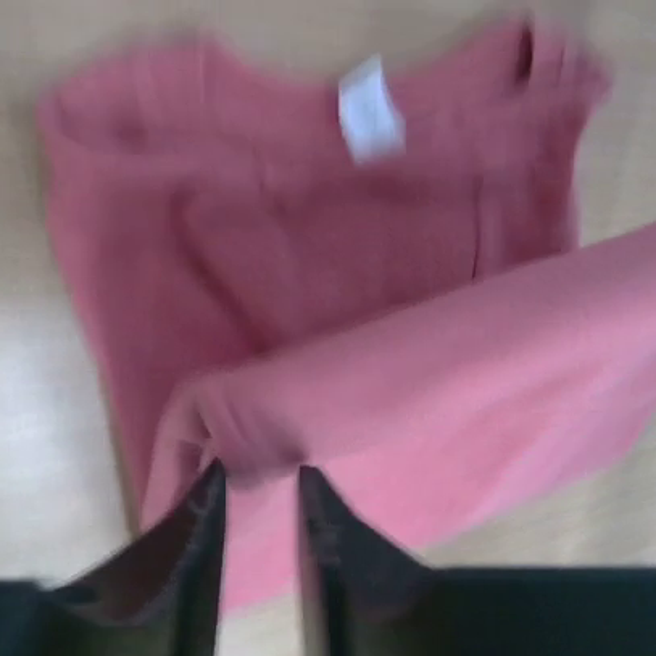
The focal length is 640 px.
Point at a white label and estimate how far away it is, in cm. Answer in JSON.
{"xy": [371, 121], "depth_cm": 26.9}
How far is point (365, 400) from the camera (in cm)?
15.5
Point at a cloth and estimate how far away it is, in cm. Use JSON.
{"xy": [186, 218], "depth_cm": 24.8}
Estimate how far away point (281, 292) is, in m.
0.272
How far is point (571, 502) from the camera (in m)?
0.452
